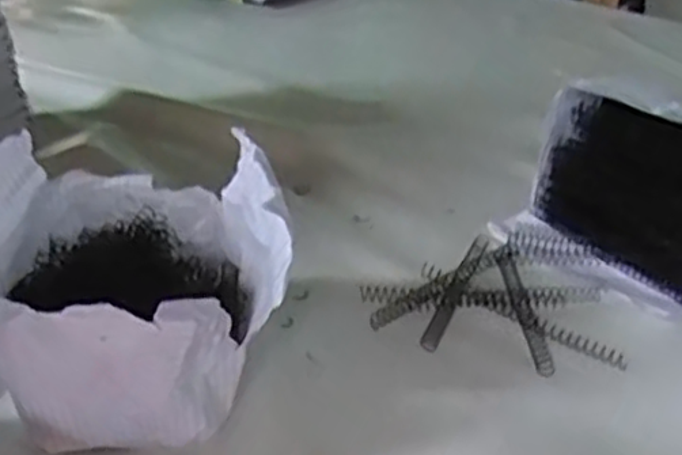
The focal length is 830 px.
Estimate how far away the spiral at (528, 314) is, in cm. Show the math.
Edges: (501, 254), (549, 377)
Actual span ≈ 10.1 cm
Apparent span = √((549 − 501)² + (377 − 254)²) = 132 px
Depth = focal length × actual span ÷ apparent span = 830 × 10.1 ÷ 132 = 63.5 cm
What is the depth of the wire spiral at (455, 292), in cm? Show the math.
Edges: (484, 234), (424, 349)
Actual span ≈ 9.9 cm
Apparent span = √((484 − 424)² + (349 − 234)²) = 130 px
Depth = focal length × actual span ÷ apparent span = 830 × 9.9 ÷ 130 = 63.2 cm
